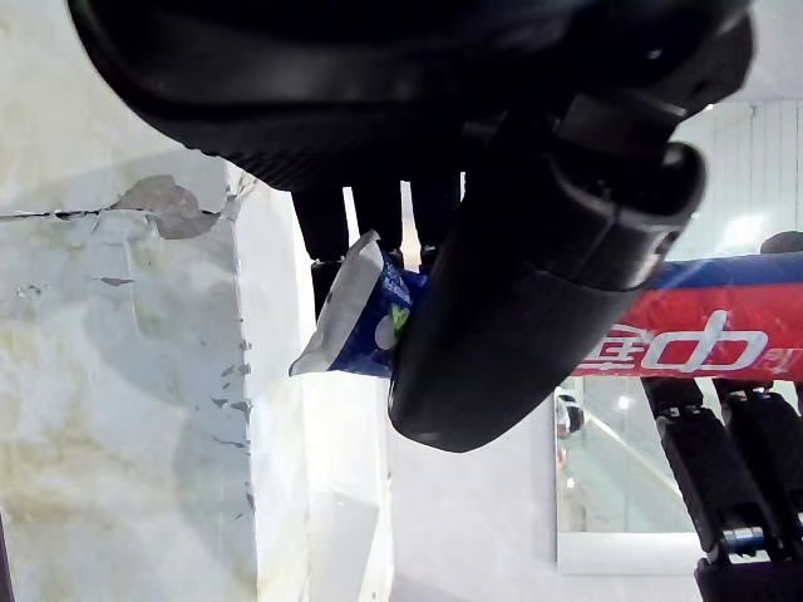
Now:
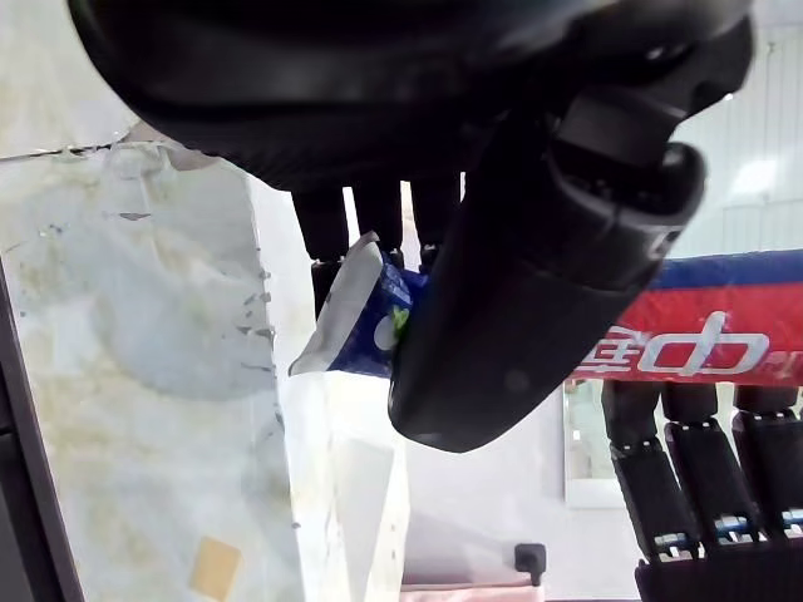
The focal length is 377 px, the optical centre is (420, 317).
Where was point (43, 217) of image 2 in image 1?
[23, 277]
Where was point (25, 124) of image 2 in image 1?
[16, 185]
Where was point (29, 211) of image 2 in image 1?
[10, 271]
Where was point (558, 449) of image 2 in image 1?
[551, 506]
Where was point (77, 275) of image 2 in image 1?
[52, 338]
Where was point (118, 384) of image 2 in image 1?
[83, 453]
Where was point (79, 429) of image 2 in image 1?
[39, 499]
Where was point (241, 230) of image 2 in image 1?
[224, 298]
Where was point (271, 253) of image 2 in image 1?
[255, 319]
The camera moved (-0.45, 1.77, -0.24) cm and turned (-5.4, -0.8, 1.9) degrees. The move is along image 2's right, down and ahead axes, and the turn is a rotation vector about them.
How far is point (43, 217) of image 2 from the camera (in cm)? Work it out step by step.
Same point in image 1: (23, 277)
Lens distortion: small
Without the rotation = (23, 277) rotated by (5.4, 0.8, -1.9) degrees = (27, 255)
Parallax in y = 255 - 217 = 38 px
Pixels from centre = 255 - 317 = -62 px
Depth = (focal length * move down - pixels from centre * move ahead) / parallax = (377 * 1.77 - (-62) * (-0.24)) / 38 = (667.29 - 14.88) / 38 = 652.41 / 38 = 17.2 cm
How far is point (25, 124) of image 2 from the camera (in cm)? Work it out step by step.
Same point in image 1: (16, 185)
Lens distortion: too large to triangulate
Estimated depth: about 16.4 cm
